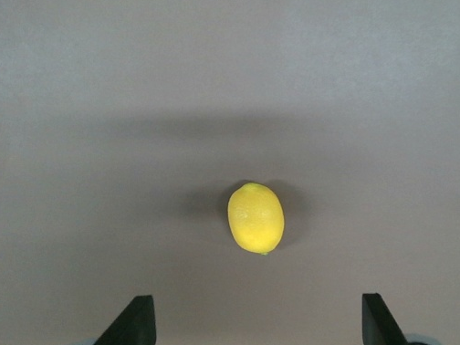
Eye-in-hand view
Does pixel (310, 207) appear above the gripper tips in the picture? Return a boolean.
true
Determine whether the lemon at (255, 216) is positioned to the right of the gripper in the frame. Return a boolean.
false
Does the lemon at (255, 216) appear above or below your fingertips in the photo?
above
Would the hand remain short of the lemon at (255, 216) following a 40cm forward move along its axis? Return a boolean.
false
